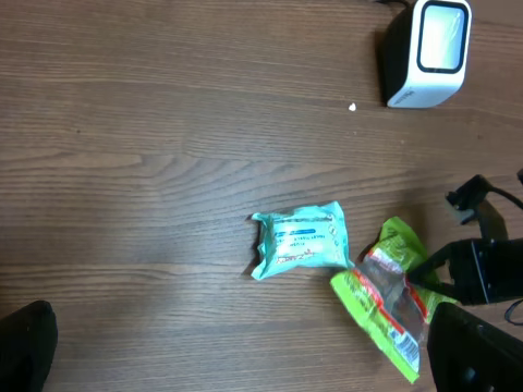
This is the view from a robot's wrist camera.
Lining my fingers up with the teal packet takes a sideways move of 3 in to the right.
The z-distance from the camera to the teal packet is 15 in.
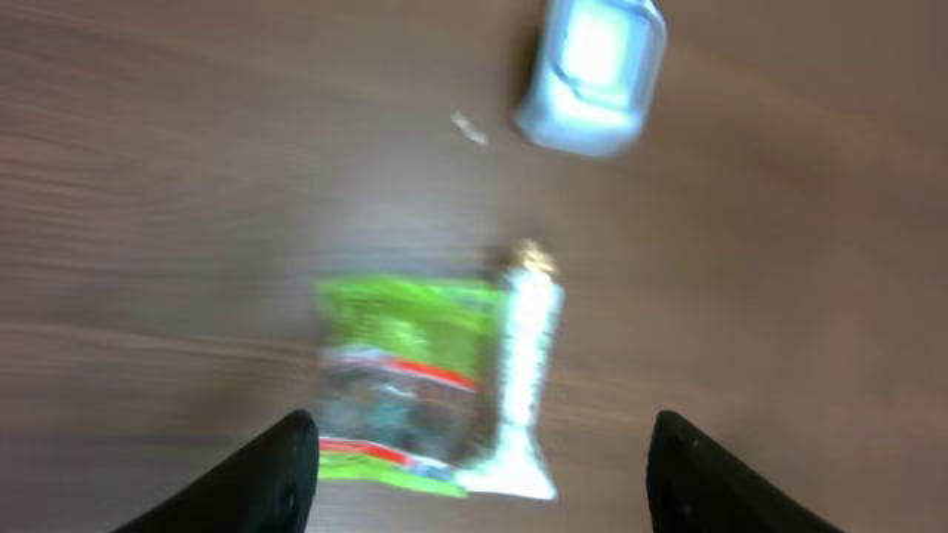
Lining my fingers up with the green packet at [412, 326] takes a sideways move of 2 in to the left.
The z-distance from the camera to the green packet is 15 in.
